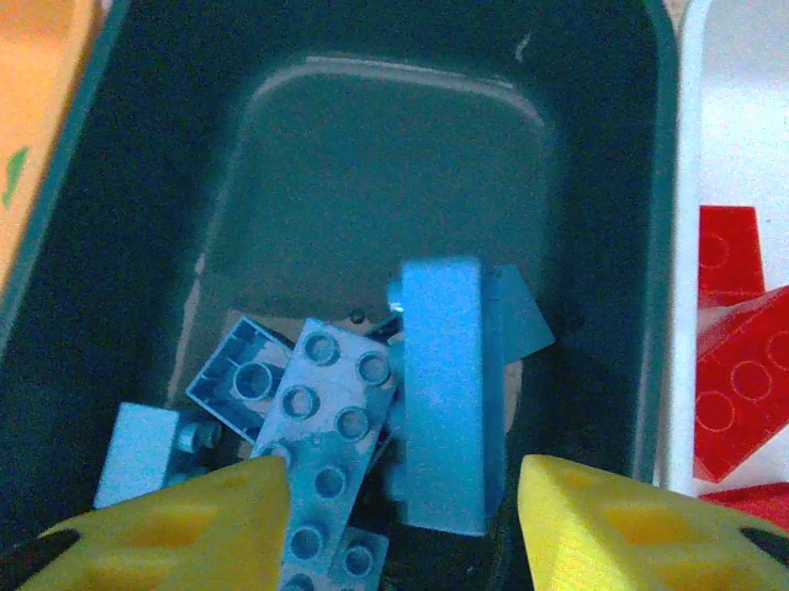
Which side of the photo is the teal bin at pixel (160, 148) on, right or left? Left
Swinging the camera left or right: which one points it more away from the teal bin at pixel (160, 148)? Right
